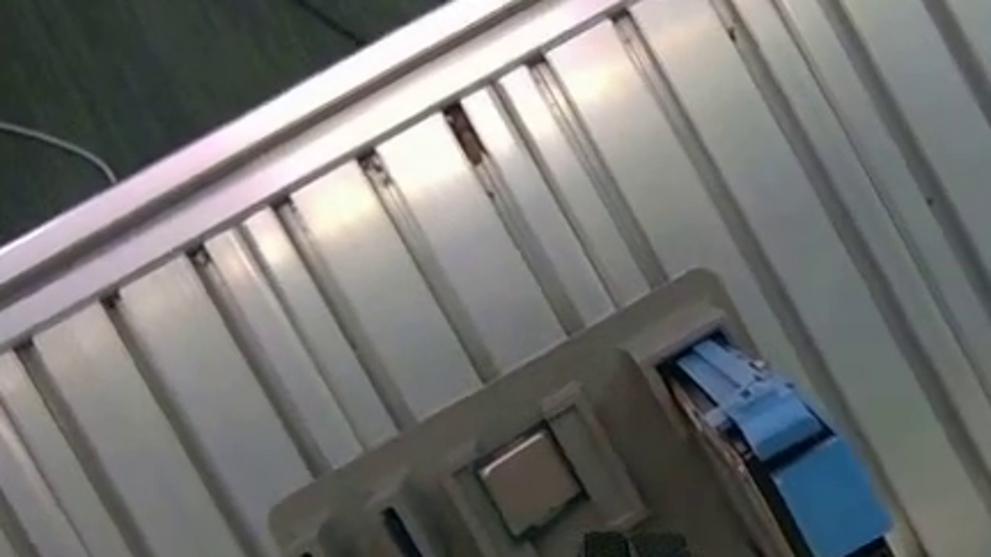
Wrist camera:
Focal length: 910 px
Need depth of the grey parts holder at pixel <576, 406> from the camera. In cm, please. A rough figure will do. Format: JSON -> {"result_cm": 36}
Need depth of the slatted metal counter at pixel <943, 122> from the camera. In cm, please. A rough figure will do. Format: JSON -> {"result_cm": 39}
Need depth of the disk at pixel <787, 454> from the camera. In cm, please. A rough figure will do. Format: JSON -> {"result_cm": 22}
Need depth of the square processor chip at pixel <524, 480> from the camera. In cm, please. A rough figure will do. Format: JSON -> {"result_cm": 36}
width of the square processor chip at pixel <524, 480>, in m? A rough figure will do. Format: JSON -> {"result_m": 0.03}
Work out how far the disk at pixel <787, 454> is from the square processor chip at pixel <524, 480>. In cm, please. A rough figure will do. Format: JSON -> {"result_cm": 16}
